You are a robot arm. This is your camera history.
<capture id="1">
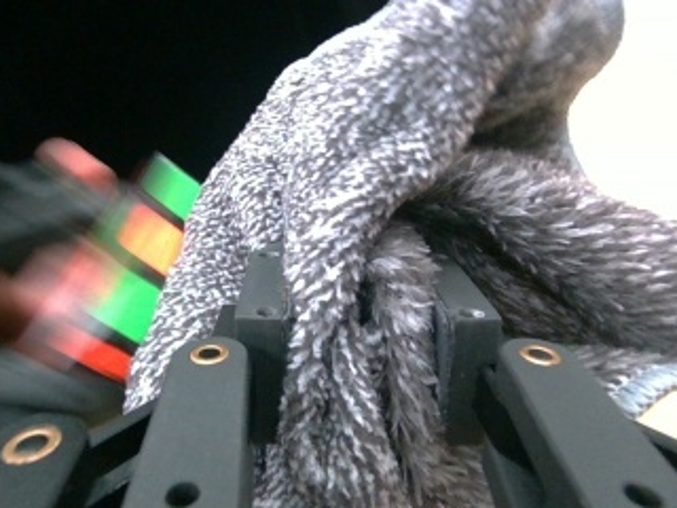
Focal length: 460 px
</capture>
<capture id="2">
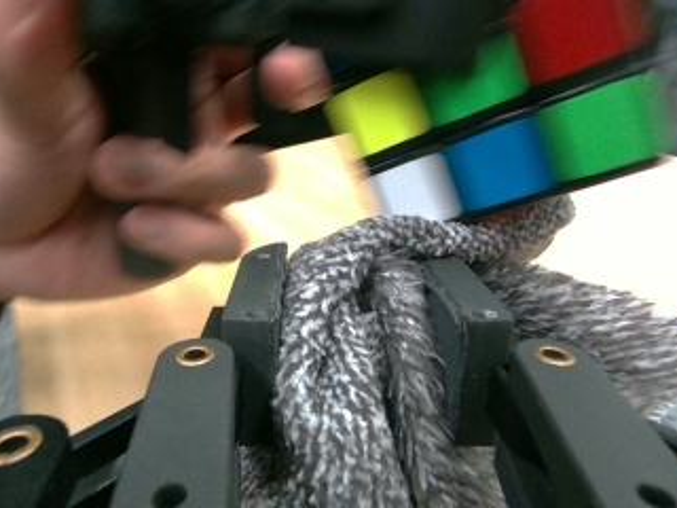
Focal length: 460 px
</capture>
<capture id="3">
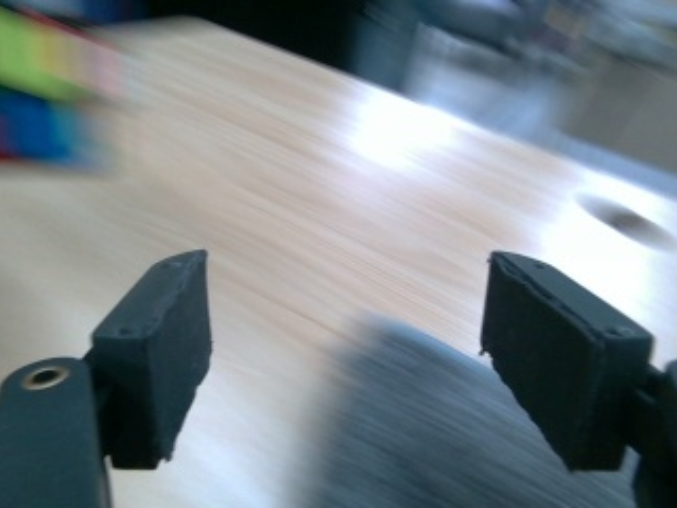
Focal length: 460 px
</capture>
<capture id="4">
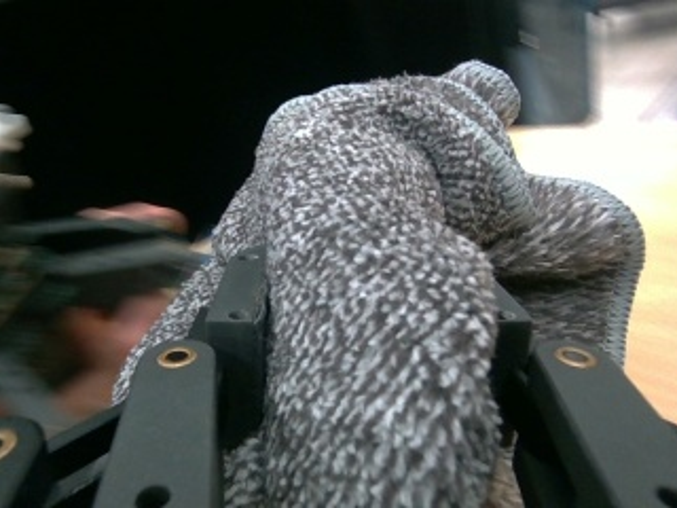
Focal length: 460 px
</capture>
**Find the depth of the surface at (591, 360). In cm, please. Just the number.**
7.4

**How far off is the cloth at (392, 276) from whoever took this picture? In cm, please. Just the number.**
7.0

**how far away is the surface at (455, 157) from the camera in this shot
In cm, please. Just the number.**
9.9

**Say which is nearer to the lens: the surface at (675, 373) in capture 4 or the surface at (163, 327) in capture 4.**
surface at (163, 327) in capture 4

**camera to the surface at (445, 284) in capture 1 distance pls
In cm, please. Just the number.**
8.5

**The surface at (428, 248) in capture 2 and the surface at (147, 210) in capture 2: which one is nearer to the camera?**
surface at (428, 248) in capture 2

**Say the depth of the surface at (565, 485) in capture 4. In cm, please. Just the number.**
6.4

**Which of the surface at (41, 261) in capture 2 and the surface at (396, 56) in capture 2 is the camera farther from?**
surface at (41, 261) in capture 2

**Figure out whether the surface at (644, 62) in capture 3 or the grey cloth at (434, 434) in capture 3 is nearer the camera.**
grey cloth at (434, 434) in capture 3

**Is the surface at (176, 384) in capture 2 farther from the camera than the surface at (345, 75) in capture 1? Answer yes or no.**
No

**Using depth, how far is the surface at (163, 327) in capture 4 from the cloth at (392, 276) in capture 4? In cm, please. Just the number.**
6.7

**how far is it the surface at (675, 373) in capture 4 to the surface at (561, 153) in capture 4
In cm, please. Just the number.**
29.8

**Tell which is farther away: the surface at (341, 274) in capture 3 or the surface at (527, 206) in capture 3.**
surface at (527, 206) in capture 3

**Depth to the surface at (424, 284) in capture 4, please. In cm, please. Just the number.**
6.8

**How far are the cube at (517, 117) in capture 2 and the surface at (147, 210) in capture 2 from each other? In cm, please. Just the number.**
11.3

